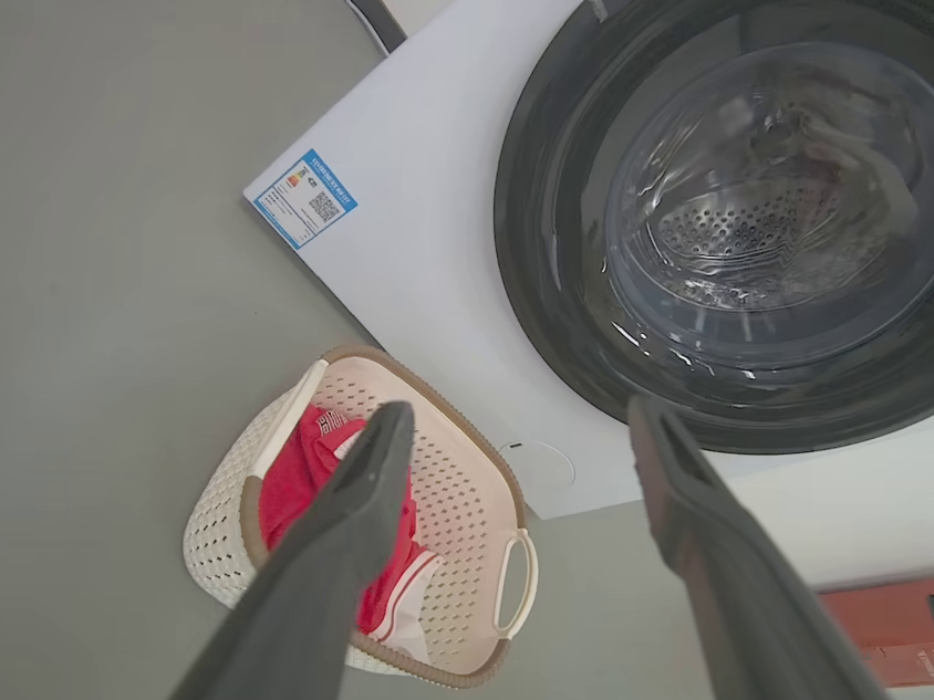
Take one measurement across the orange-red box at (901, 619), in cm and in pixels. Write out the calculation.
True span ~ 28.9 cm
Opposite edges: (896, 580), (912, 686)
Span in pixels = sqrt((912 - 896)**2 + (686 - 580)**2) = 107 px
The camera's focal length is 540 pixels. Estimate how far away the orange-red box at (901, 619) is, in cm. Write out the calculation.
Distance = focal length * true span / span in pixels = 540 * 28.9 / 107 = 145.9 cm
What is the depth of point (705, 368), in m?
0.574
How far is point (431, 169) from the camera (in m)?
0.516
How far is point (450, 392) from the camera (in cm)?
69.7
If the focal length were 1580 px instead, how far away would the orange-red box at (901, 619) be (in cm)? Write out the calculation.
Distance = focal length * true span / span in pixels = 1580 * 28.9 / 107 = 426.7 cm
